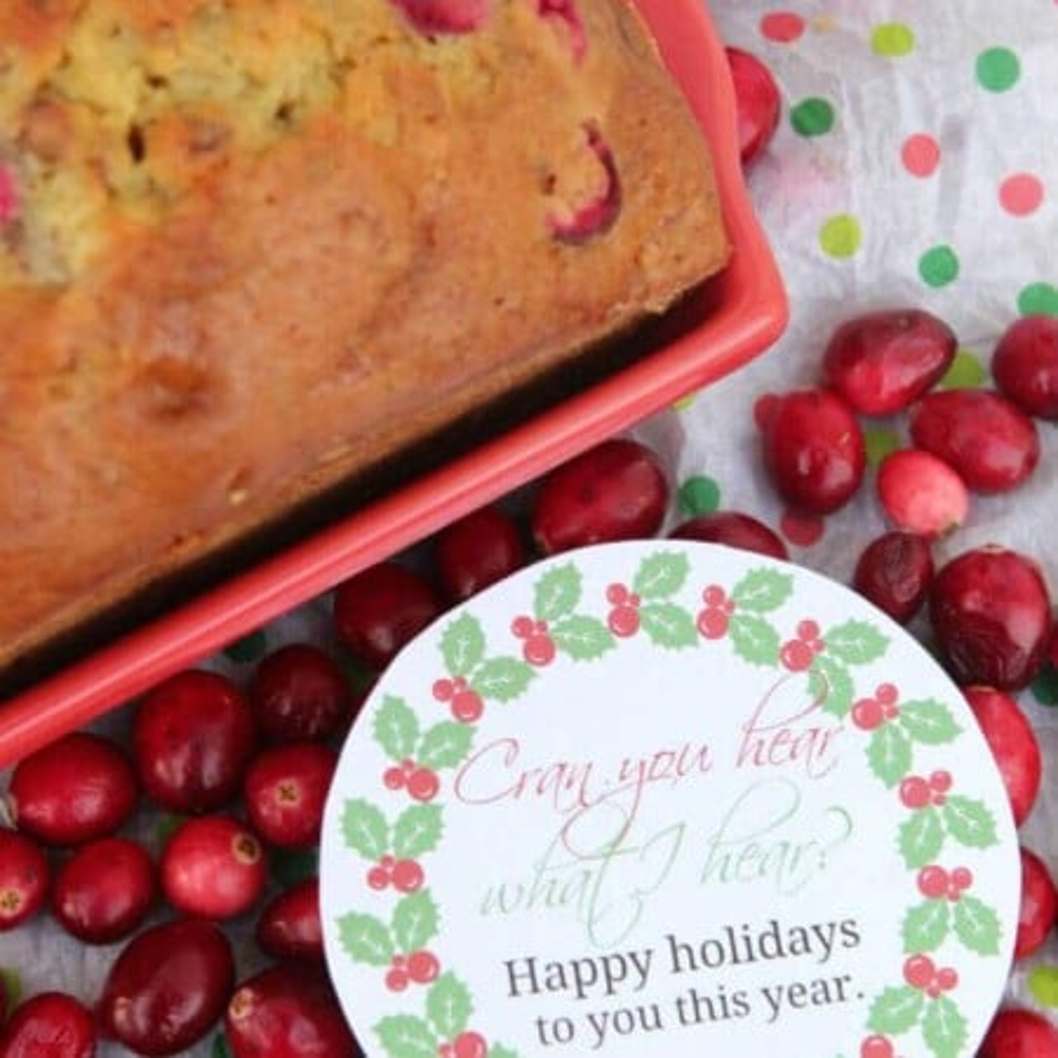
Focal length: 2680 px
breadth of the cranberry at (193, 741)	1.5 centimetres
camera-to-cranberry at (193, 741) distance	33.7 centimetres
